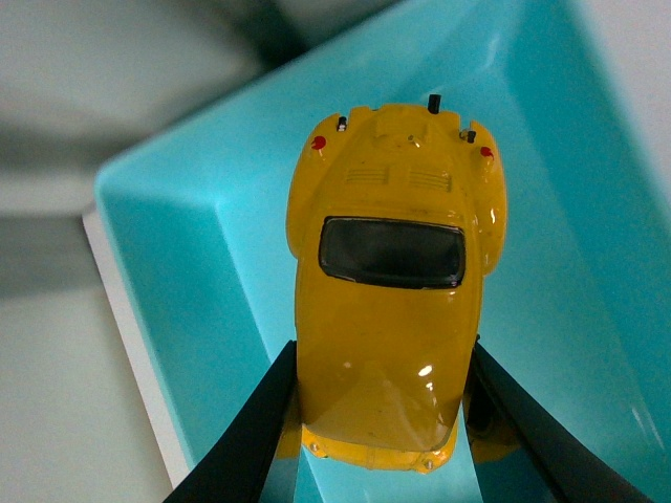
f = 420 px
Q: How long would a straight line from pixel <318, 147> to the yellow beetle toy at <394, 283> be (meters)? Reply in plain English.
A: The distance of pixel <318, 147> from the yellow beetle toy at <394, 283> is about 0.034 m.
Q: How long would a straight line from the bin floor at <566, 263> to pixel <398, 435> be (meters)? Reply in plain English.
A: The distance of the bin floor at <566, 263> from pixel <398, 435> is about 0.207 m.
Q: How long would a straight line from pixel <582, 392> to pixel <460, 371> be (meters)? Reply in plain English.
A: The distance of pixel <582, 392> from pixel <460, 371> is about 0.219 m.
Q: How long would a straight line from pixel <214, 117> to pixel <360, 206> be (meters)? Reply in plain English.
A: The distance of pixel <214, 117> from pixel <360, 206> is about 0.156 m.
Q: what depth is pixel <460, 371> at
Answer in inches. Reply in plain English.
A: Pixel <460, 371> sits 3.1 in from the camera.
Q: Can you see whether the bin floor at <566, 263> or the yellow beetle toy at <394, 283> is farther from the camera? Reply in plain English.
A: For the bin floor at <566, 263> versus the yellow beetle toy at <394, 283>, the deeper object is the bin floor.
